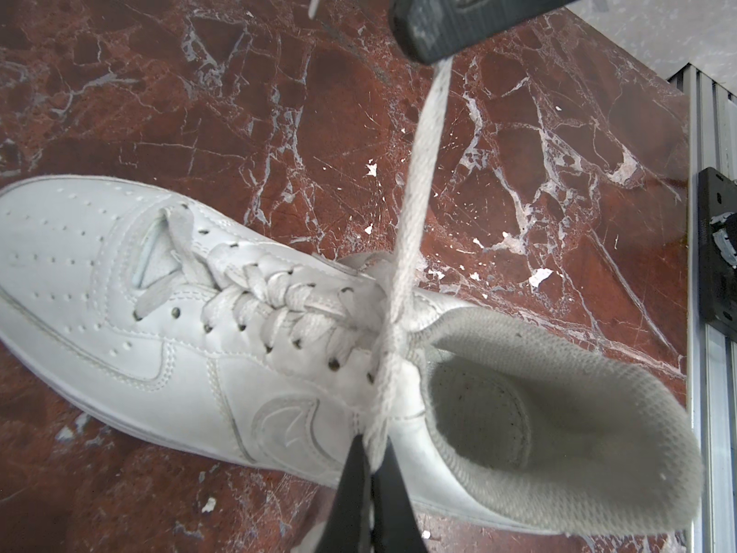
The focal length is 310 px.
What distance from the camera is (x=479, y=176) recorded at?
0.272m

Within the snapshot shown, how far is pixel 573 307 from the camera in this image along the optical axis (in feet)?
0.823

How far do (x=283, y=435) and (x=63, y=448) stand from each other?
0.117m

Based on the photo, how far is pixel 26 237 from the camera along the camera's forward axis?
123mm

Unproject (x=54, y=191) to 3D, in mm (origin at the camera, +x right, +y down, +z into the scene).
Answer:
(-131, -33, 132)

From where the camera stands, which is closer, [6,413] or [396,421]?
[396,421]

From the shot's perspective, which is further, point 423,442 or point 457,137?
point 457,137

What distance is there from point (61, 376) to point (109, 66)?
20.0cm

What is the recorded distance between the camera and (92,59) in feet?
0.699

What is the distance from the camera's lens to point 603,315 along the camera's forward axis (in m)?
0.256

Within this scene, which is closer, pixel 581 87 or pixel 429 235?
pixel 429 235

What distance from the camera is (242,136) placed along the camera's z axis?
8.80 inches

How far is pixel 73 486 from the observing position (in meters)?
0.143

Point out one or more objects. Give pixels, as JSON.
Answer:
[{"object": "laces", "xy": [413, 201]}]

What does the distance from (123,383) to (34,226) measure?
6.8 centimetres

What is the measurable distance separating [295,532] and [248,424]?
7.9 centimetres

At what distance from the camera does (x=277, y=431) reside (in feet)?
0.371

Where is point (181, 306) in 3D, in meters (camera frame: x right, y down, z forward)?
(-0.069, 0.010, 0.116)
